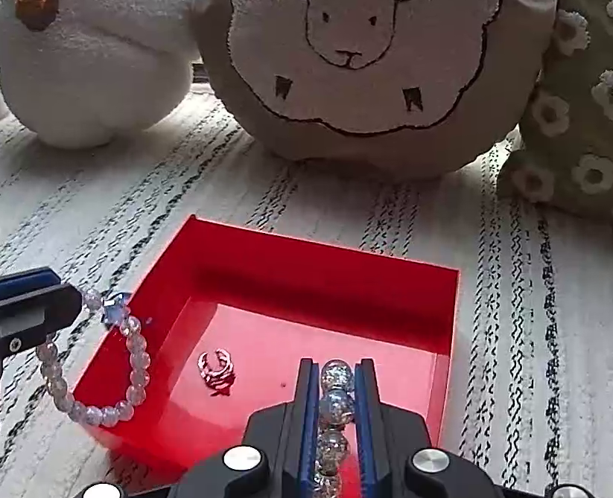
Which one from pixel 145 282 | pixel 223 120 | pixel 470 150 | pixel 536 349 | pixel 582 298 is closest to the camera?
pixel 145 282

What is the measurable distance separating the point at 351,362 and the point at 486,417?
0.102 metres

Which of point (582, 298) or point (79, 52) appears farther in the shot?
point (79, 52)

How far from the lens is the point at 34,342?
0.139 metres

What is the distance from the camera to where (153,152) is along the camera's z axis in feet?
1.712

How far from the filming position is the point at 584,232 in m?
0.407

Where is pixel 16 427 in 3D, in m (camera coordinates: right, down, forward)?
(-0.217, 0.131, 0.271)

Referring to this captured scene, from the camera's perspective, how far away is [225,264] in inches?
14.20

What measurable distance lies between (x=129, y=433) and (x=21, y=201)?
344mm

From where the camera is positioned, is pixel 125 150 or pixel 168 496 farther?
pixel 125 150

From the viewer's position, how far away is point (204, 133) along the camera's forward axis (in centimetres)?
55.2

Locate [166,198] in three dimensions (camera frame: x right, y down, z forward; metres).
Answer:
(-0.145, -0.052, 0.457)

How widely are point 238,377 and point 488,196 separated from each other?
12.23 inches

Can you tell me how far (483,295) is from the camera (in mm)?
355

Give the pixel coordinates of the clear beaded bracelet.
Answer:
[99, 368]

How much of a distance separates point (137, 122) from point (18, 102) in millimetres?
181

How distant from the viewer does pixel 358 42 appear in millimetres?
362

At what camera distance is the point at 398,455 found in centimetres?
7.9
